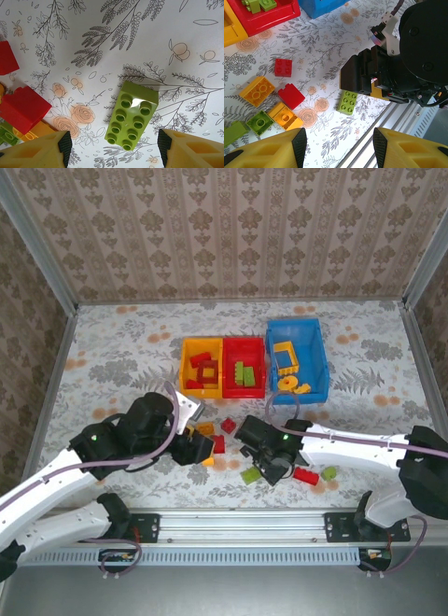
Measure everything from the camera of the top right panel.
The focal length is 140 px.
In image terms, is the yellow-orange brick near <257, 91> left of the end effector?
(a) No
(b) Yes
b
From the jaws, how far left or right is the red four-stud brick near <282, 67>?
(a) right by 11.0 centimetres
(b) left by 11.0 centimetres
b
The green square brick near <260, 122>: nearer than 40 centimetres to the end effector's fingertips?
(a) Yes
(b) No
a
In this picture, the orange brick near <285, 116> is left of the gripper or right?
(a) left
(b) right
a
Depth reading at the yellow-orange brick near <257, 91>?
(a) 6.2 centimetres
(b) 45.4 centimetres
(c) 12.1 centimetres
(d) 23.4 centimetres
d
how far forward along the gripper's axis is the orange brick near <285, 116> relative to the finger tips
(a) 18.2 centimetres
(b) 12.8 centimetres
(c) 6.3 centimetres
(d) 9.0 centimetres
b
